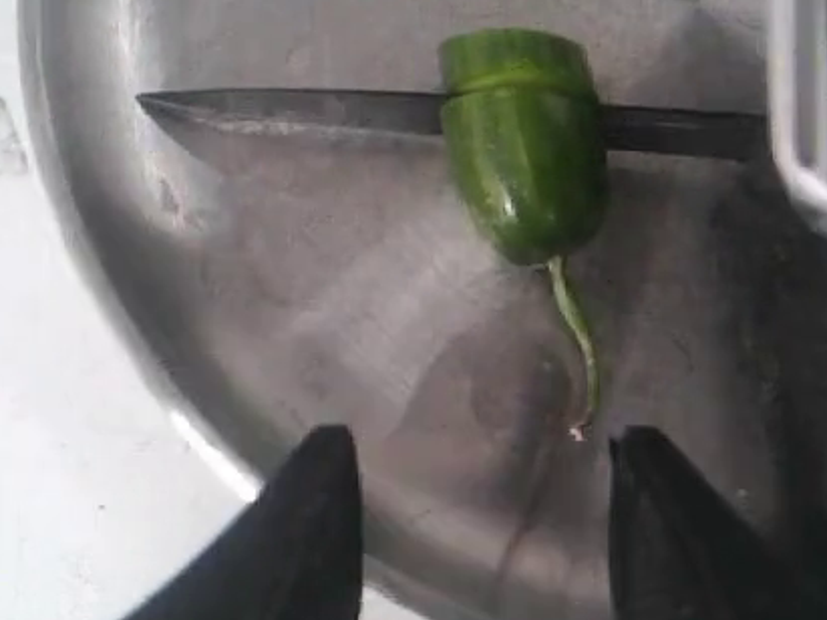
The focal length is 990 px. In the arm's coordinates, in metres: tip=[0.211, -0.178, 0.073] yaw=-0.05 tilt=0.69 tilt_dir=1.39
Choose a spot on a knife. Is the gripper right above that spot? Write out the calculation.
Knife: pixel (278, 113)
Where the gripper would land: (453, 520)
Gap right in the image ≈ -0.034 m
Gap up in the image ≈ 0.075 m
Image right, in the arm's axes = (cos(yaw), sin(yaw)) = (cos(-0.05), sin(-0.05)) = (0.999, -0.050)
Image up, in the arm's axes = (-sin(yaw), cos(yaw)) = (0.050, 0.999)
Move = gap right × image right + gap up × image up = -0.034 × (0.999, -0.050) + 0.075 × (0.050, 0.999) = (-0.030, 0.077) m
New position = tip + move = (0.211, -0.178) + (-0.030, 0.077) = (0.181, -0.101) m
Distance to move = √((-0.030)² + 0.077²) = 0.083 m
Lined up (within 0.02 m)? 0.083 ≥ 0.02, so no
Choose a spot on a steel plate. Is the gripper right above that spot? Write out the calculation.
Steel plate: pixel (97, 198)
Where the gripper would land: (453, 520)
Gap right in the image ≈ -0.065 m
Gap up in the image ≈ 0.056 m
Image right, in the arm's axes = (cos(yaw), sin(yaw)) = (cos(-0.05), sin(-0.05)) = (0.999, -0.050)
Image up, in the arm's axes = (-sin(yaw), cos(yaw)) = (0.050, 0.999)
Move = gap right × image right + gap up × image up = -0.065 × (0.999, -0.050) + 0.056 × (0.050, 0.999) = (-0.062, 0.059) m
New position = tip + move = (0.211, -0.178) + (-0.062, 0.059) = (0.149, -0.119) m
Distance to move = √((-0.062)² + 0.059²) = 0.086 m
Lined up (within 0.02 m)? 0.086 ≥ 0.02, so no
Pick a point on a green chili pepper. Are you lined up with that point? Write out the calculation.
Green chili pepper: pixel (528, 162)
Where the gripper would land: (453, 520)
Gap right in the image ≈ 0.008 m
Gap up in the image ≈ 0.052 m
Image right, in the arm's axes = (cos(yaw), sin(yaw)) = (cos(-0.05), sin(-0.05)) = (0.999, -0.050)
Image up, in the arm's axes = (-sin(yaw), cos(yaw)) = (0.050, 0.999)
Move = gap right × image right + gap up × image up = 0.008 × (0.999, -0.050) + 0.052 × (0.050, 0.999) = (0.011, 0.052) m
New position = tip + move = (0.211, -0.178) + (0.011, 0.052) = (0.222, -0.126) m
Distance to move = √(0.011² + 0.052²) = 0.053 m
Lined up (within 0.02 m)? 0.053 ≥ 0.02, so no
